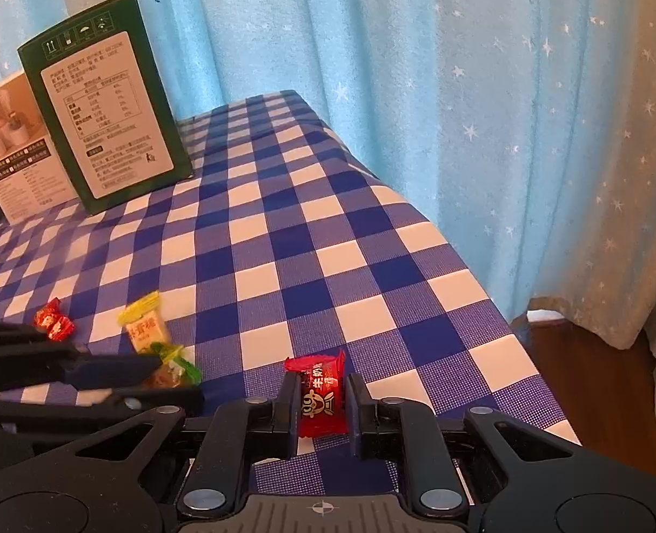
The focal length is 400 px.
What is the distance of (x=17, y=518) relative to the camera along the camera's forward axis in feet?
0.128

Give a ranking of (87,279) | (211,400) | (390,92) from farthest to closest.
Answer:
(390,92)
(87,279)
(211,400)

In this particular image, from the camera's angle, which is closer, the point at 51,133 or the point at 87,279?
the point at 87,279

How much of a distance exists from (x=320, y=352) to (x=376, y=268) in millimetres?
69

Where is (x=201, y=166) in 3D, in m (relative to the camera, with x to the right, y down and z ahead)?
(-0.134, -0.107, 0.410)

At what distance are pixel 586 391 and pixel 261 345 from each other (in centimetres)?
105.9

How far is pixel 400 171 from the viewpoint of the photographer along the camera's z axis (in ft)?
2.417

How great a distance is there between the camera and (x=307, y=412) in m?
0.131

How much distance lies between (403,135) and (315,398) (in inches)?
25.11

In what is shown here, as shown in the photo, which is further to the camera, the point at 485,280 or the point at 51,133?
the point at 485,280

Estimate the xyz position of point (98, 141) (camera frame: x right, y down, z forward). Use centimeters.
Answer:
(-22.4, -12.6, 34.0)

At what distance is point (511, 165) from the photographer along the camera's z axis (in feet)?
2.223

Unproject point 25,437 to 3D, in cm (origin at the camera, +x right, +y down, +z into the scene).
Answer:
(-9.6, 5.3, 9.3)

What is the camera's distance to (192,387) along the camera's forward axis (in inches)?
7.23

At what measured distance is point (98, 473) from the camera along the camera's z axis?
5.5 cm

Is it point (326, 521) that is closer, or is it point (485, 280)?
point (326, 521)

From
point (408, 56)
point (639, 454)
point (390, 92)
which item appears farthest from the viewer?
point (639, 454)

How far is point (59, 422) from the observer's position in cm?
10.8

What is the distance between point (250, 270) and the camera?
267 mm

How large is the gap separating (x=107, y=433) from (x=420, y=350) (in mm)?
158

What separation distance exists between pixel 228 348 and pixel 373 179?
0.185 metres

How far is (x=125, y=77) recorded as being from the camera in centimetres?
31.3

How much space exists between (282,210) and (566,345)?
105.8 cm
